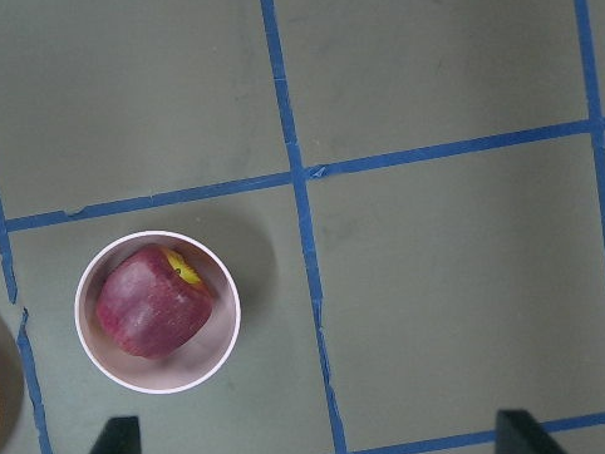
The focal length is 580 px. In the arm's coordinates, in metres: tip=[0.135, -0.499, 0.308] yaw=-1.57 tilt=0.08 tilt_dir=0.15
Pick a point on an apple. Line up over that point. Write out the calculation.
Apple: pixel (156, 302)
Where the gripper would land: (294, 278)
Gap right in the image: about -0.099 m
Gap up in the image: about -0.008 m
Image right, in the arm's axes = (cos(yaw), sin(yaw)) = (cos(-1.57), sin(-1.57)) = (0.001, -1.000)
Image up, in the arm's axes = (-sin(yaw), cos(yaw)) = (1.000, 0.001)
Move = gap right * image right + gap up * image up = -0.099 * (0.001, -1.000) + (-0.008) * (1.000, 0.001) = (-0.008, 0.099) m
New position = tip + move = (0.135, -0.499) + (-0.008, 0.099) = (0.127, -0.400) m
Distance to move = sqrt((-0.008)^2 + 0.099^2) = 0.099 m
Lined up before the move (within 0.02 m)? 0.099 >= 0.02, so no
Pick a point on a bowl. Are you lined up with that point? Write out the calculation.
Bowl: pixel (195, 360)
Where the gripper would land: (294, 278)
Gap right in the image: about -0.077 m
Gap up in the image: about -0.058 m
Image right, in the arm's axes = (cos(yaw), sin(yaw)) = (cos(-1.57), sin(-1.57)) = (0.001, -1.000)
Image up, in the arm's axes = (-sin(yaw), cos(yaw)) = (1.000, 0.001)
Move = gap right * image right + gap up * image up = -0.077 * (0.001, -1.000) + (-0.058) * (1.000, 0.001) = (-0.058, 0.077) m
New position = tip + move = (0.135, -0.499) + (-0.058, 0.077) = (0.077, -0.422) m
Distance to move = sqrt((-0.058)^2 + 0.077^2) = 0.096 m
Lined up (within 0.02 m)? 0.096 >= 0.02, so no
